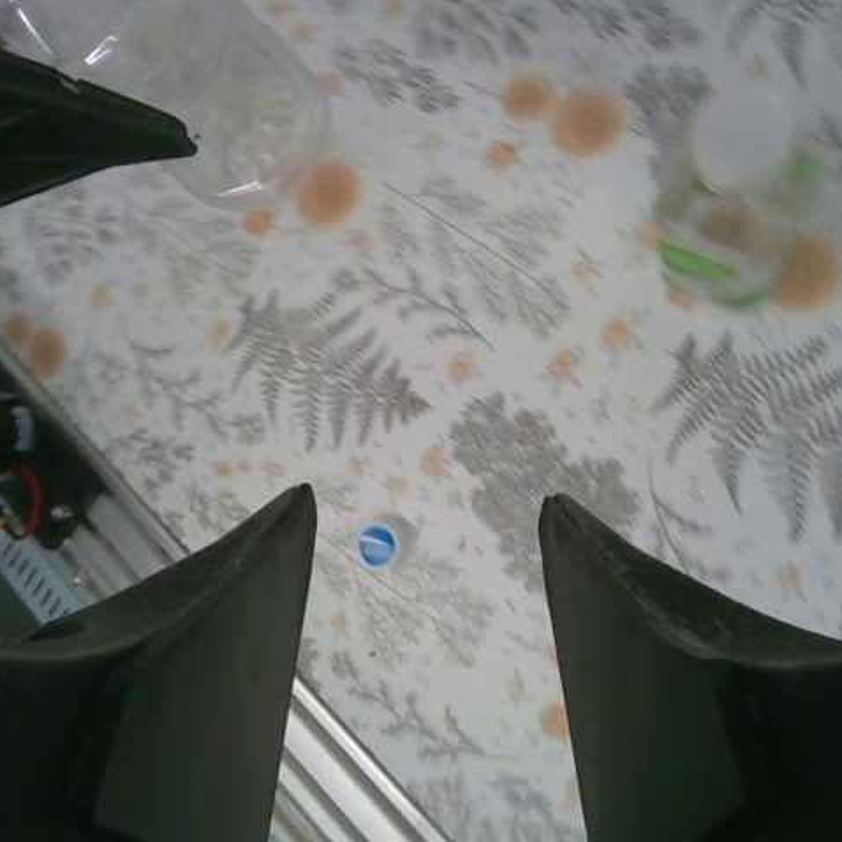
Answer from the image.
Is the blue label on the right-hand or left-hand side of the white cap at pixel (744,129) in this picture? left
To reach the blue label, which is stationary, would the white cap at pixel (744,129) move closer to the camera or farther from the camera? farther
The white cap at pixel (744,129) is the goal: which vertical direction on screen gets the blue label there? up
